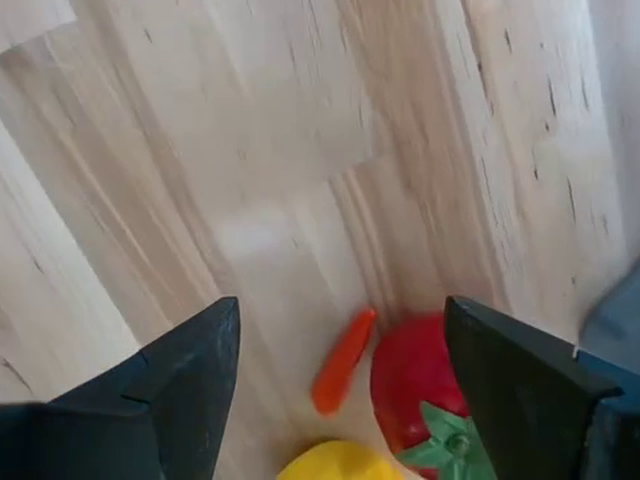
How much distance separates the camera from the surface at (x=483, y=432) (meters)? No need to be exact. 0.09
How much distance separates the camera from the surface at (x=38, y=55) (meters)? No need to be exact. 0.15
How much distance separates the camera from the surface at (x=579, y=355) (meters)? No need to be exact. 0.08
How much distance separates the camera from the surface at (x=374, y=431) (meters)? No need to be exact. 0.22
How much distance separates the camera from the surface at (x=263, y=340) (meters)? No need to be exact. 0.20
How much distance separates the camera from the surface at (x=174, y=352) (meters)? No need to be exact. 0.07
